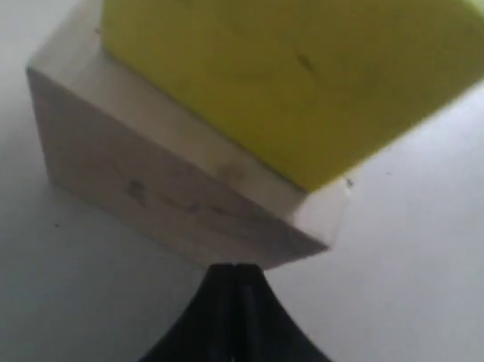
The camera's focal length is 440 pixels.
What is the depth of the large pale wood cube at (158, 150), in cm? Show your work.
Real size ≈ 8.0 cm
Edge pixels: (35, 56), (299, 258)
Size in the image = √((299 − 35)² + (258 − 56)²) = 332 px
Distance = focal length × real size ÷ size in the image = 440 × 8.0 ÷ 332 = 10.6 cm
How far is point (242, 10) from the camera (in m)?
0.072
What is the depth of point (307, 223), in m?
0.104
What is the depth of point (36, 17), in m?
0.185
